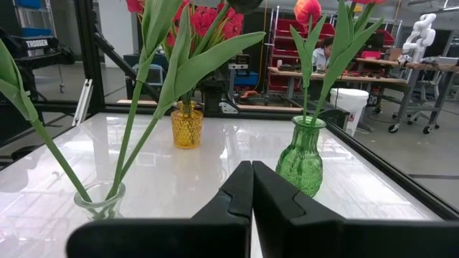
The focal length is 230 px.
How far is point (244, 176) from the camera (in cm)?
8.5
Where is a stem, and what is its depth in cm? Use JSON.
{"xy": [37, 125], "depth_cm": 14.1}
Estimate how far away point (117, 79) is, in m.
4.825
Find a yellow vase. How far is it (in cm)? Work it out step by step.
Pixel: (187, 117)
Endpoints: (186, 104), (186, 147)
Span in the image = 147 - 104 = 43 px
Physical span ~ 9.7 cm
Distance from the camera = focal length * physical span / span in the image = 230 * 9.7 / 43 = 51.9 cm
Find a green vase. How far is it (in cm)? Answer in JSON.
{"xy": [300, 168], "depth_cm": 35.3}
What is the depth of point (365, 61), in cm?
385.6
